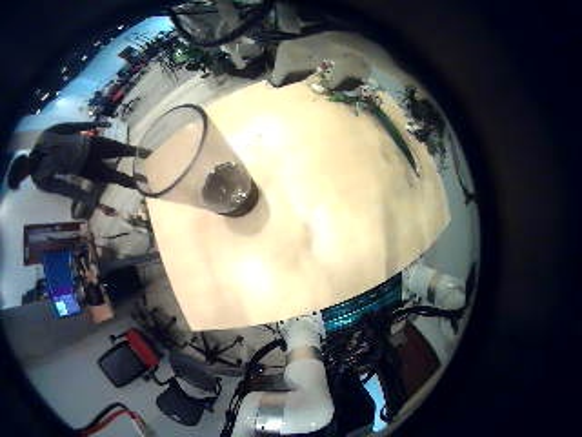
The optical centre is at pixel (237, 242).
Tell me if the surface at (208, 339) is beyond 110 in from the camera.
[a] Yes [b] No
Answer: b
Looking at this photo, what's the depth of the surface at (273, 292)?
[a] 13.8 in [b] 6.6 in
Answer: a
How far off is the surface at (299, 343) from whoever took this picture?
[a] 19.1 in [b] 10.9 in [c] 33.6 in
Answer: b
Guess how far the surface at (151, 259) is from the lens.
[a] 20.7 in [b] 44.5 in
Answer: b
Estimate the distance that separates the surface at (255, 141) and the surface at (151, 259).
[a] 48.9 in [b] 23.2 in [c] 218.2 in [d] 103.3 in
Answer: a
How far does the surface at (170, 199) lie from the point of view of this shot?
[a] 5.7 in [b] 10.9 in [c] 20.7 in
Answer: a
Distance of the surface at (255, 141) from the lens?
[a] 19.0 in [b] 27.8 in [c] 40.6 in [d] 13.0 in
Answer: d
